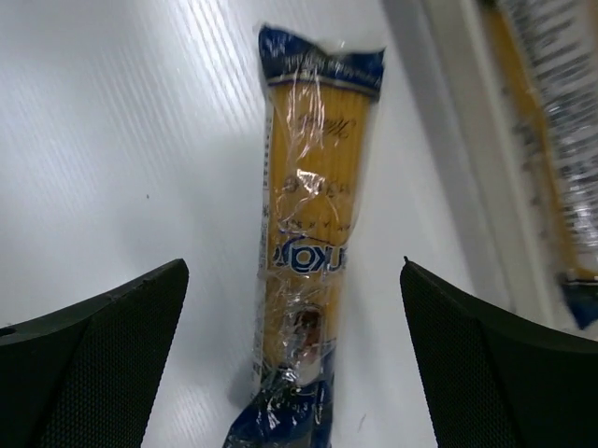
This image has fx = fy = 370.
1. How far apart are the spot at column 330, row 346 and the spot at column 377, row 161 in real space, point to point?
I get 129 millimeters.
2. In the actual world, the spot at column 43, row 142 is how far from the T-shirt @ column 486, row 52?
I'd need a view that shows the T-shirt, and this one doesn't.
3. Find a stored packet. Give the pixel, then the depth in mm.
column 551, row 140, 206 millimeters
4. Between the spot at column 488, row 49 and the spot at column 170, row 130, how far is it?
Approximately 192 millimeters.
